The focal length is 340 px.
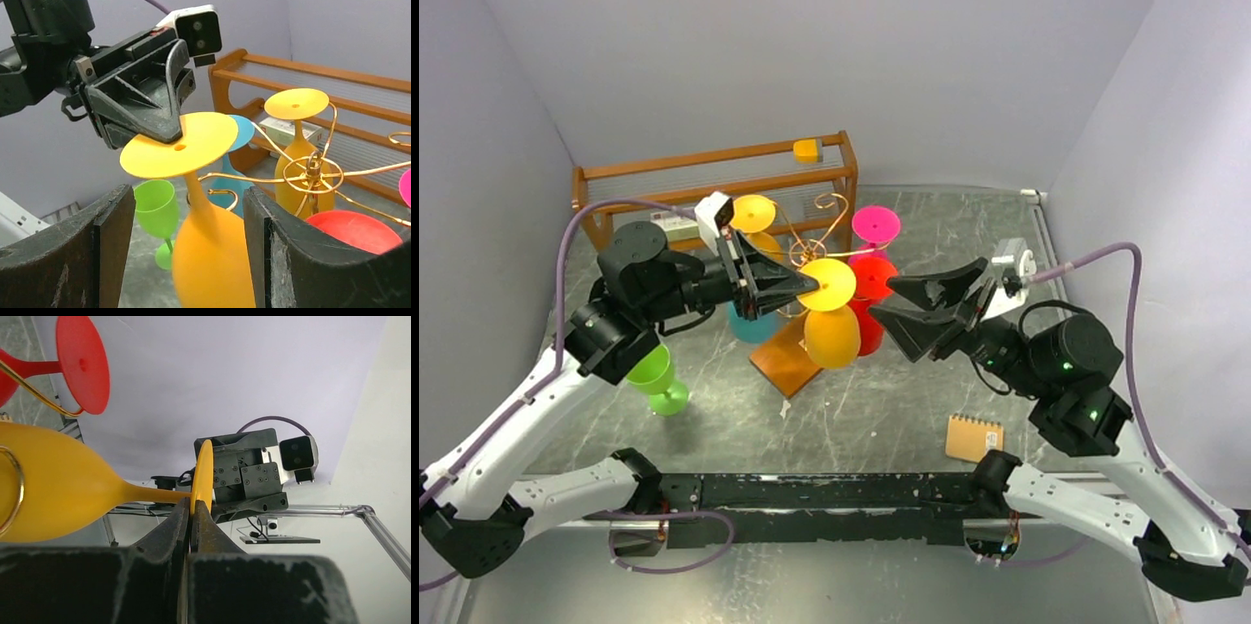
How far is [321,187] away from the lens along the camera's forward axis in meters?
0.34

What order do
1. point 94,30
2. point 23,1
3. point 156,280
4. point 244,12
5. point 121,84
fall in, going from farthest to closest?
point 244,12, point 94,30, point 156,280, point 23,1, point 121,84

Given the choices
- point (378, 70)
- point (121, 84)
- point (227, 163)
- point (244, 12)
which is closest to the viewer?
point (121, 84)

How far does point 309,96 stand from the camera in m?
0.42

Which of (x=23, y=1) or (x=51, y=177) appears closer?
(x=23, y=1)

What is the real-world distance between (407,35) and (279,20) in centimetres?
35.1

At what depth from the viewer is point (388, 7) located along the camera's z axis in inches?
27.44

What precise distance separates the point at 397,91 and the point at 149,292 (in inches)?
21.15

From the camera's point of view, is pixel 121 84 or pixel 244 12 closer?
pixel 121 84

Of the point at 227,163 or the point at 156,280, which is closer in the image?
the point at 227,163

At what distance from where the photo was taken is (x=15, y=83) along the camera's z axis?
31.7cm

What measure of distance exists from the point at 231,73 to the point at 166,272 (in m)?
0.40

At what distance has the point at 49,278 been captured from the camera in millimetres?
68

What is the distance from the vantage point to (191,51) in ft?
1.08

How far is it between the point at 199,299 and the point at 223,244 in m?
0.05

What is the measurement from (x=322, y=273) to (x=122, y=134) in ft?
0.71

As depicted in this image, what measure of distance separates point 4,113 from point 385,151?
0.60m

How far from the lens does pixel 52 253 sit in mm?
75

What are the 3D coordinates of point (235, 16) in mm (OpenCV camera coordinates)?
(76, -353, 867)

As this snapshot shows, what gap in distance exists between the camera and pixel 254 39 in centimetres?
92.6

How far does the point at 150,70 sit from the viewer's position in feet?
0.90

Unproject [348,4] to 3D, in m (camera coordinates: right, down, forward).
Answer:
(0.328, -0.343, 0.773)

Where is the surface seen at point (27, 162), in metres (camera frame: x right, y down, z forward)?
(-0.406, 0.020, 0.767)
